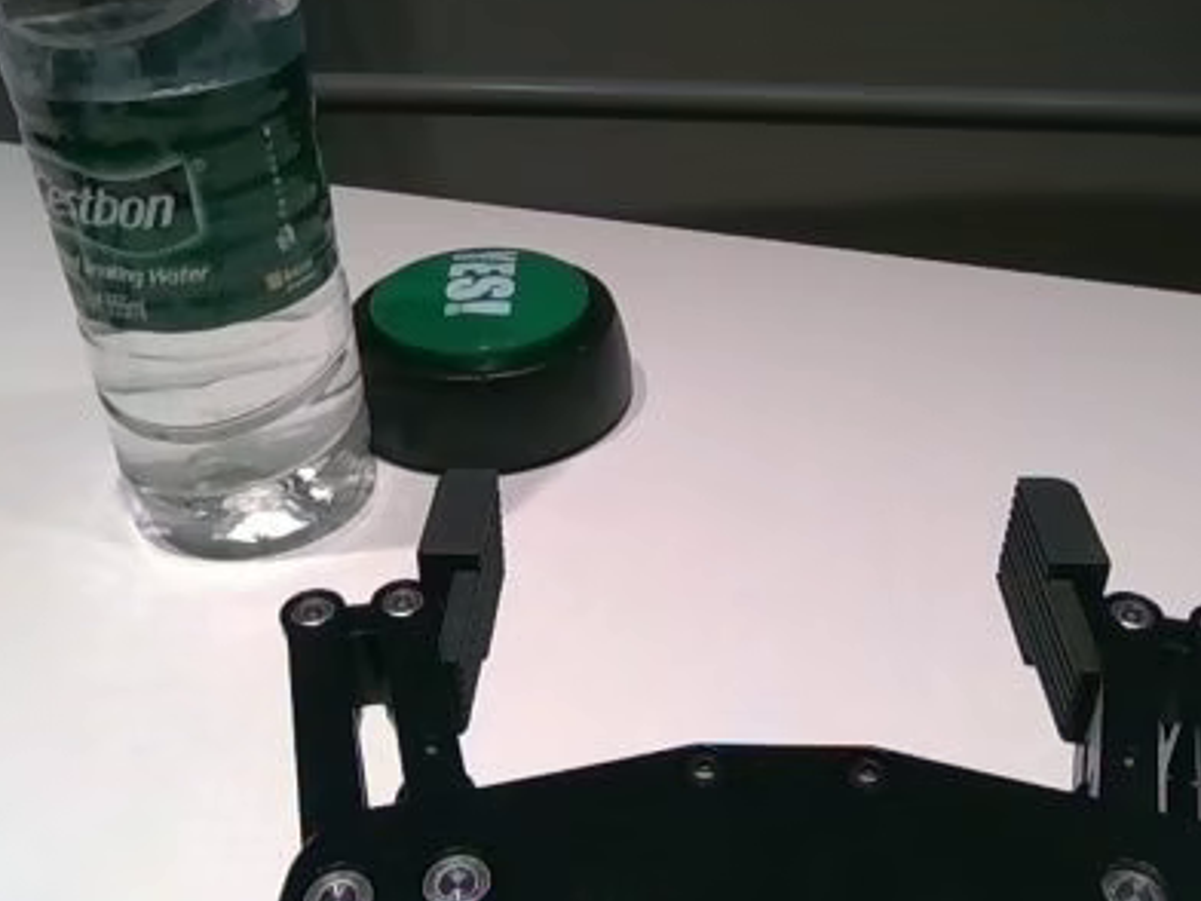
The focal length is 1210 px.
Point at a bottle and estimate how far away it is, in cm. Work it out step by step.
Position in the image: (163, 133)
Endpoints: (9, 102), (305, 54)
Span in pixels = √((305 - 9)² + (102 - 54)²) = 300 px
Physical span ≈ 6.1 cm
Distance = focal length · physical span / span in pixels = 1210 · 6.1 / 300 = 24.6 cm
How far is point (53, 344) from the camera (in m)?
0.407
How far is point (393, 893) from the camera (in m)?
0.101
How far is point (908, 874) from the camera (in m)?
0.101
